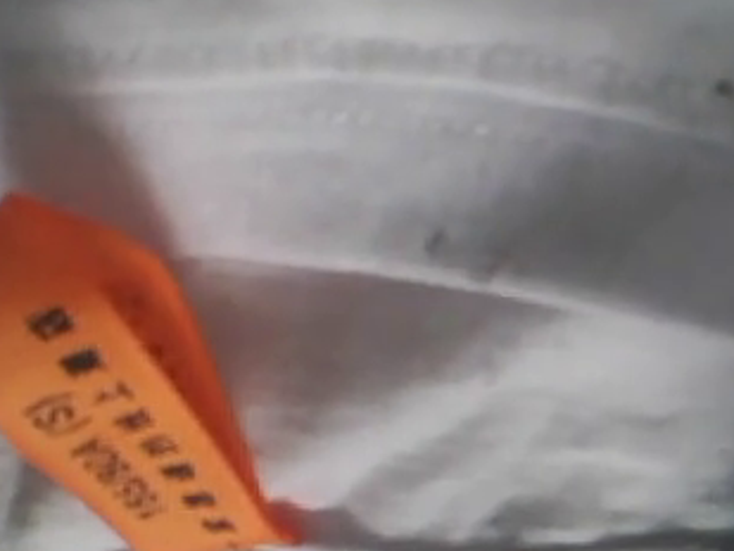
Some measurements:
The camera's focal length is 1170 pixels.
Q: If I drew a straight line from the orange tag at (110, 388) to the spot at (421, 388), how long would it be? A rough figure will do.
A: Close to 3 cm.
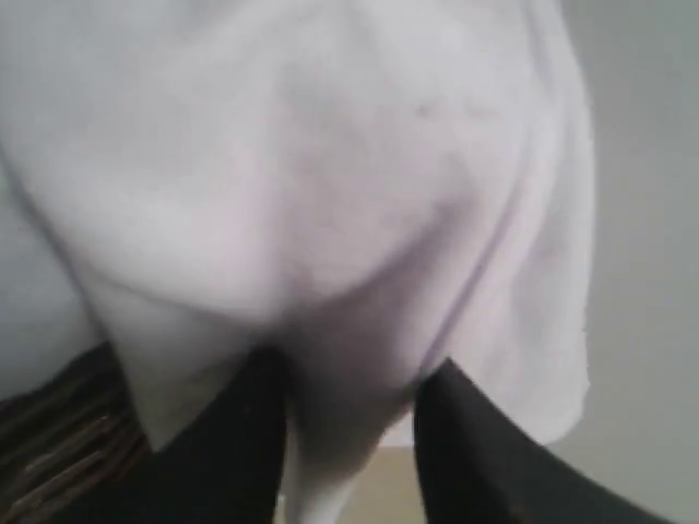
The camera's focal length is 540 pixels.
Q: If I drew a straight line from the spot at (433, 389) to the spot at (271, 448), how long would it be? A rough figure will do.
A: Close to 3 cm.
